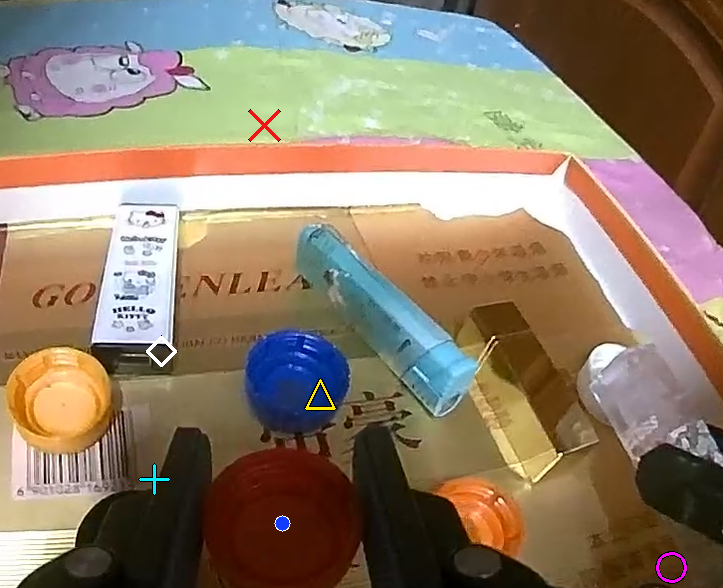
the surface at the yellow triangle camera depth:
6.8 inches
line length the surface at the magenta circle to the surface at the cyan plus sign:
6.6 inches
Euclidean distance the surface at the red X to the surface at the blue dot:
9.5 inches
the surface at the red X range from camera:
12.2 inches
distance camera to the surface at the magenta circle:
6.8 inches
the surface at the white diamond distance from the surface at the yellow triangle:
1.9 inches
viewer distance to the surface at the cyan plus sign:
6.0 inches
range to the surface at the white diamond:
6.8 inches
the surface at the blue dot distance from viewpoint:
4.3 inches
